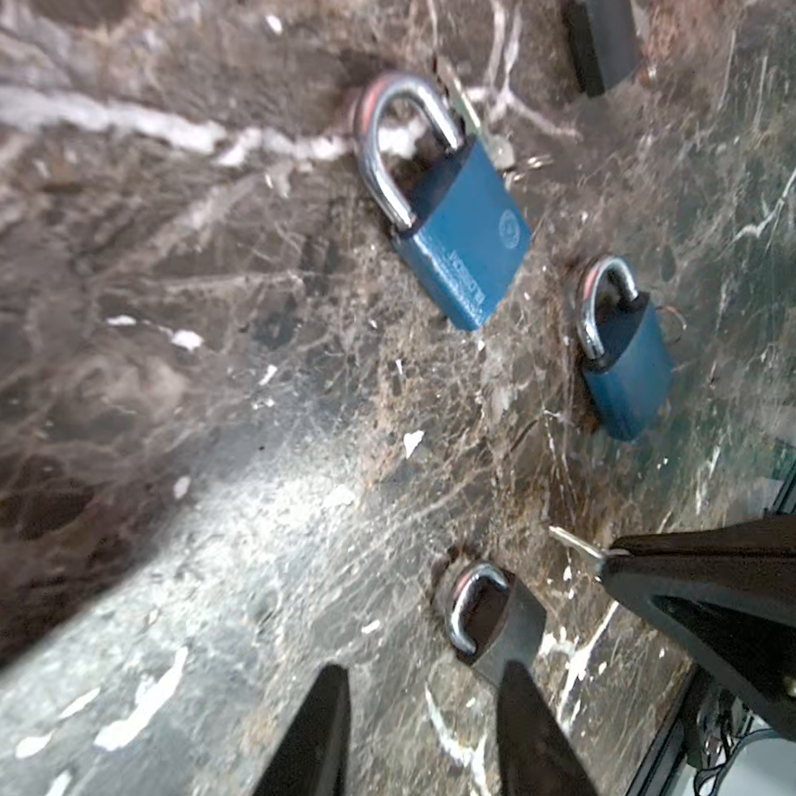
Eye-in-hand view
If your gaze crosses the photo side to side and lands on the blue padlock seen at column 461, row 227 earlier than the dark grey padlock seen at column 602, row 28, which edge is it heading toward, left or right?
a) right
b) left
a
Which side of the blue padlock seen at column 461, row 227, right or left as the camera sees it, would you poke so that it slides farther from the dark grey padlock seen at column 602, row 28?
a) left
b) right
b
